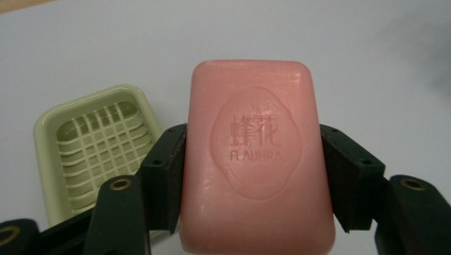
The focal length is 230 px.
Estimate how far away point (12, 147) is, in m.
0.20
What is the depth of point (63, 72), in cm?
24.1
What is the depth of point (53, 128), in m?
0.18
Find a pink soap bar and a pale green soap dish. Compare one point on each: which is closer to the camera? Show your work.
Pink soap bar: at (257, 207), depth ≈ 7.4 cm
Pale green soap dish: at (98, 132), depth ≈ 19.2 cm
Comparison: 7.4 < 19.2
Closer: pink soap bar
